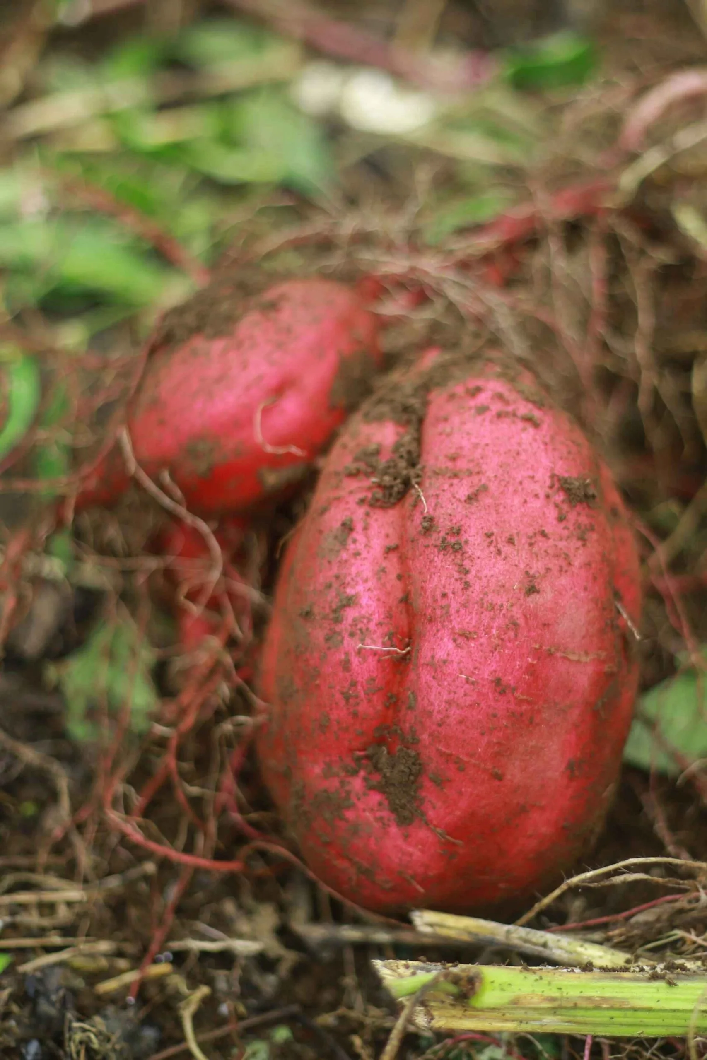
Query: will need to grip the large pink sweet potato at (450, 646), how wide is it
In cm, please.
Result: Close to 8.9 cm.
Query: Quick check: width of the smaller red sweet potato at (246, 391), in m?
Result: I'd estimate 0.058 m.
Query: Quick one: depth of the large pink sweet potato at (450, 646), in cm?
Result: 31.5 cm.
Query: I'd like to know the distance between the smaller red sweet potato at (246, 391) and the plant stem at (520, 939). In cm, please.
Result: roughly 16.0 cm
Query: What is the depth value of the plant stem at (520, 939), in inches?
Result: It's about 12.7 in away.
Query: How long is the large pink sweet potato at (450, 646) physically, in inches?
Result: I'd put the large pink sweet potato at (450, 646) at 5.2 in.
